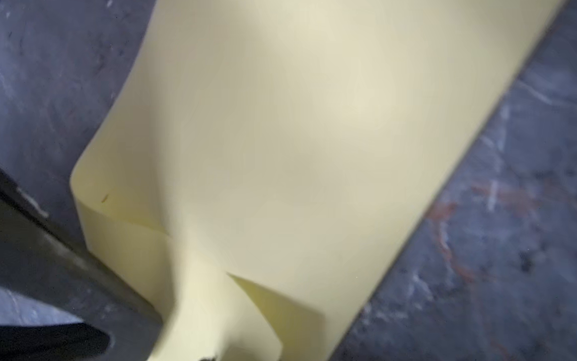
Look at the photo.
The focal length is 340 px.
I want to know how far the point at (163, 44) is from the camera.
0.107 m
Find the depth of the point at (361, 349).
0.093 m
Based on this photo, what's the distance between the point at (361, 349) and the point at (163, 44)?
0.104 m
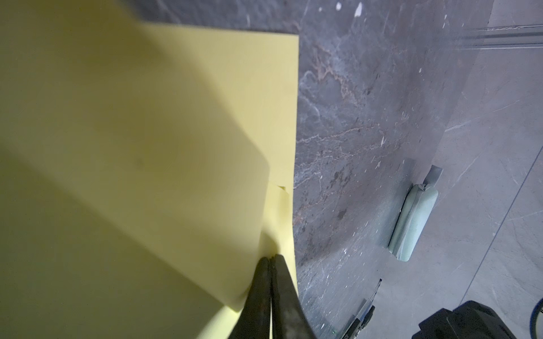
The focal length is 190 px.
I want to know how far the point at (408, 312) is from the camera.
0.599 m
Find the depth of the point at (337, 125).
0.102 m
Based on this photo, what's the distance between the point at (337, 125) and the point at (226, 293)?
0.093 m
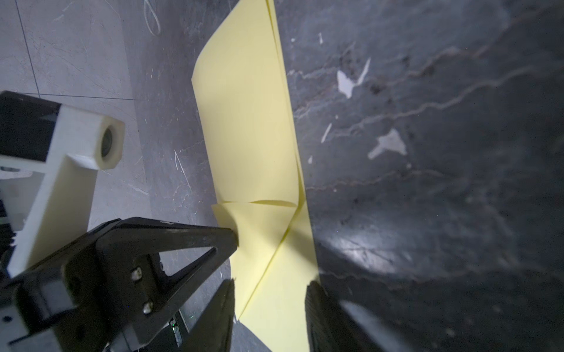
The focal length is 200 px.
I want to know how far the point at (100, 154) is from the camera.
0.113 m
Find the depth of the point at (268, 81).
0.098 m
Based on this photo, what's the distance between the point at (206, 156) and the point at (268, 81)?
0.099 m
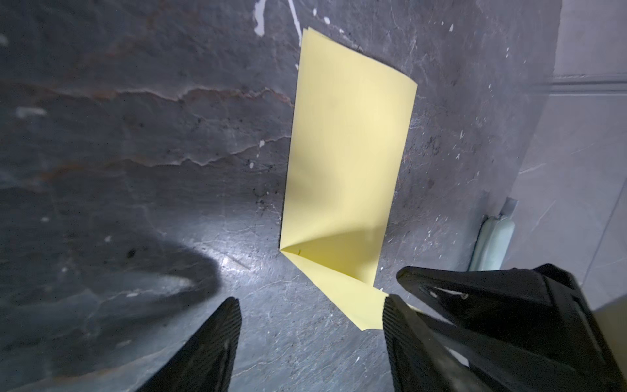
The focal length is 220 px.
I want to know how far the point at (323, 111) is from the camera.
0.111 m
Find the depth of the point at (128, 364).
0.084 m
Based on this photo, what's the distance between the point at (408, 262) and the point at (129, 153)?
0.253 m
